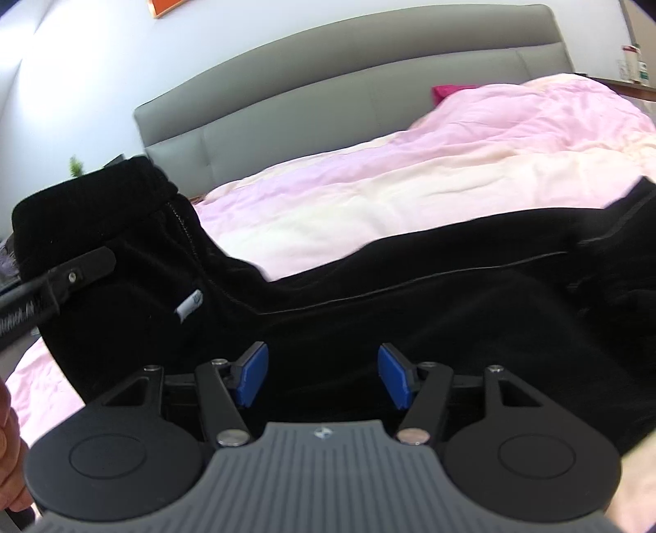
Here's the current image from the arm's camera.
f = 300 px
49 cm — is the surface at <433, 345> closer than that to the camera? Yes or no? Yes.
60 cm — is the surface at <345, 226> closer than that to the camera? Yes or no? Yes.
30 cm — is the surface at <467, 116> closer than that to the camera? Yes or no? No.
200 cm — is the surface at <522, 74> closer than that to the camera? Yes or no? Yes.
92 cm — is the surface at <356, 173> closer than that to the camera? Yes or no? Yes.
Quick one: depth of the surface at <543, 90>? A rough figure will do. 62 cm or so.
